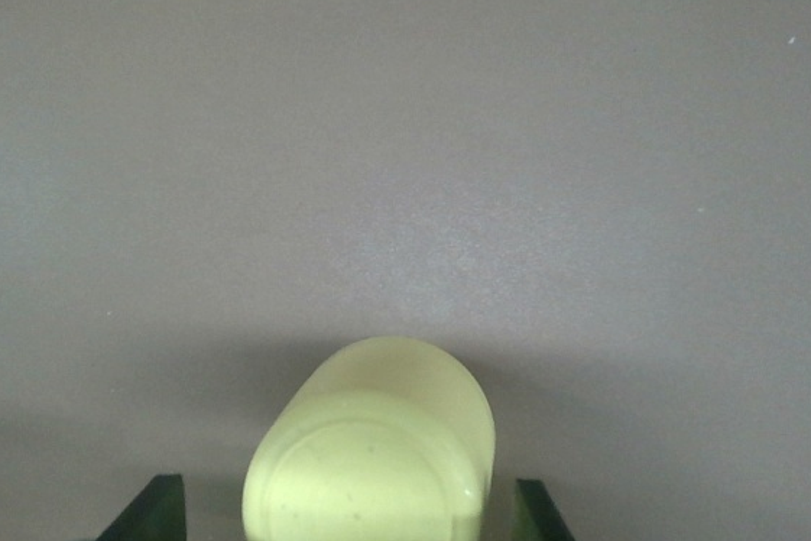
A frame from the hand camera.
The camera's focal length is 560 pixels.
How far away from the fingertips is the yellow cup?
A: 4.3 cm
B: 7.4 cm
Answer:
A
